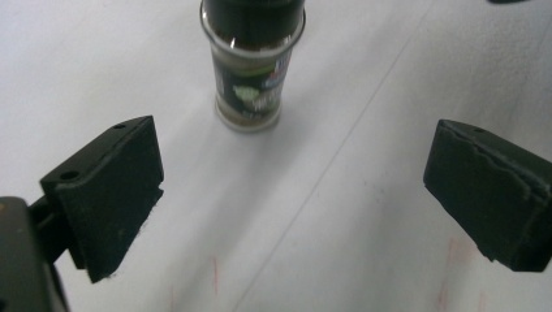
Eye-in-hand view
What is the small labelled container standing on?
A whitish surface
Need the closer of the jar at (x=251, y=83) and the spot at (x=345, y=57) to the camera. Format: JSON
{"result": "jar at (x=251, y=83)"}
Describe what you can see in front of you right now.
A small container with a black cap and a dark label stands on a whitish surface, near the top of the view. My two dark gripper fingers are open on the left and right. The surface has a thin line running across it and a few faint reddish marks.
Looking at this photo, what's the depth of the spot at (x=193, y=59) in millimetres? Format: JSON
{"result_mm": 192}
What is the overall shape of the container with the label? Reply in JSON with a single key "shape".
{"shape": "cylinder"}
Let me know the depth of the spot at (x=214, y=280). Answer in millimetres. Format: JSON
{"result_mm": 149}
